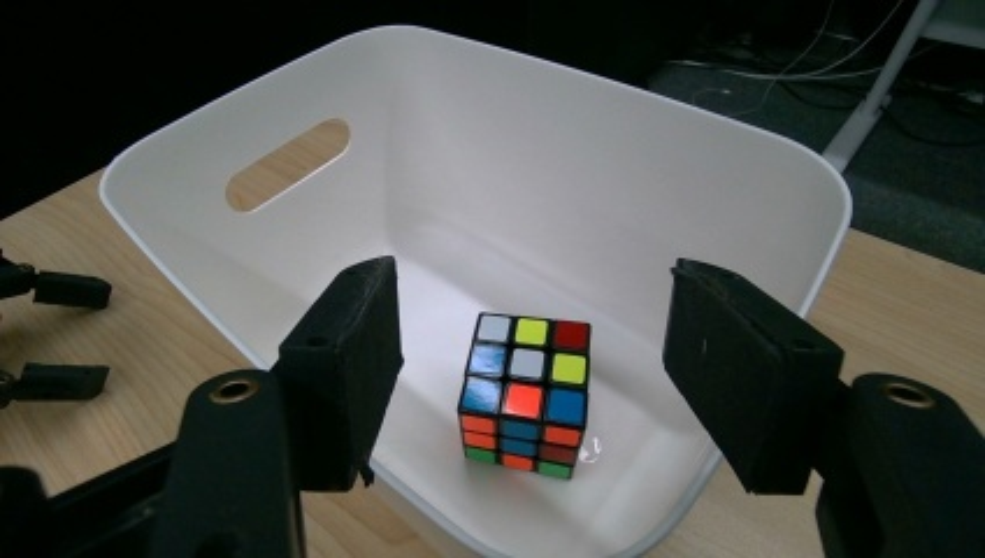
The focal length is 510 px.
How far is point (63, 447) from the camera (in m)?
0.293
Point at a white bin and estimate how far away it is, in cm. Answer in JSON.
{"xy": [535, 180], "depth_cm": 29.1}
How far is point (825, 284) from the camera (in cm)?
32.4
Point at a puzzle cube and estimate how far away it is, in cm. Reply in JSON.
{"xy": [523, 387], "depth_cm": 22.3}
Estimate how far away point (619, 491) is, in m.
0.249
